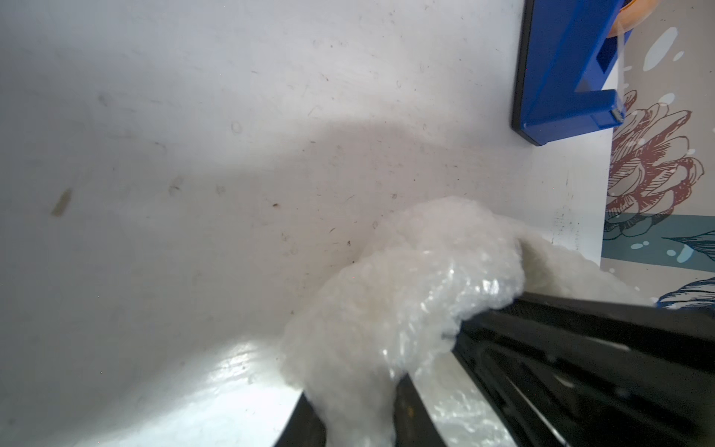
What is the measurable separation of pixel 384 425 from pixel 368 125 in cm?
12.0

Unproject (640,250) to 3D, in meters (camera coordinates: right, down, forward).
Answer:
(0.534, 0.055, 0.468)

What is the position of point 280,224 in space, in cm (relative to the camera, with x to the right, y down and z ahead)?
(-3.4, 0.2, 11.2)

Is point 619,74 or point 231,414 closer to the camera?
point 231,414

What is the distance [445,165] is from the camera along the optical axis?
0.18m

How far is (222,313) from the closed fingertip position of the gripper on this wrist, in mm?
56

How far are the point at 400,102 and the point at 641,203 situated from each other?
1.980ft

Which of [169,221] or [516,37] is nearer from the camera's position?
[169,221]

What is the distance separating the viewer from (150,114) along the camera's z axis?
8.3cm

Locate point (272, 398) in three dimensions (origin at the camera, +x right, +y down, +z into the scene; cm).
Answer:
(-3.9, 7.9, 11.7)

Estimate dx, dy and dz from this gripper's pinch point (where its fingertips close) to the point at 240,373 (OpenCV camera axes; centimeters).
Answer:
(-5.0, 1.2, 1.3)

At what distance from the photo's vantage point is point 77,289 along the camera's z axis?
0.253 feet

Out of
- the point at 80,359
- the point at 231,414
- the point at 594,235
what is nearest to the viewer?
the point at 80,359

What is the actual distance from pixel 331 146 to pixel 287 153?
0.02m

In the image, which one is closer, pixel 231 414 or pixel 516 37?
pixel 231 414

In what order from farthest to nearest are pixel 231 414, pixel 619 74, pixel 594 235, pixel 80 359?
pixel 619 74 > pixel 594 235 > pixel 231 414 > pixel 80 359

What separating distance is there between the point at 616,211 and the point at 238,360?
0.69m

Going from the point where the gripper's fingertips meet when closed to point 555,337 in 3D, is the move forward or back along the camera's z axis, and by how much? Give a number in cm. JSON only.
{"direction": "back", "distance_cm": 1.8}

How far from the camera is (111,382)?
8.4 centimetres

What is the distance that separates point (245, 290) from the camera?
0.11 m

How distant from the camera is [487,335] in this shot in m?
0.09

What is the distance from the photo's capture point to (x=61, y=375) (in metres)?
0.08

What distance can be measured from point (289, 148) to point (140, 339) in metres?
0.09

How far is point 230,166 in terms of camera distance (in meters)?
0.10

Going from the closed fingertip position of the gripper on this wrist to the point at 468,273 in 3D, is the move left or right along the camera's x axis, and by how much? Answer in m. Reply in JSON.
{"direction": "right", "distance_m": 0.040}

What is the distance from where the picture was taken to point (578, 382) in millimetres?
72

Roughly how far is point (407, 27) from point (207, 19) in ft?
0.35
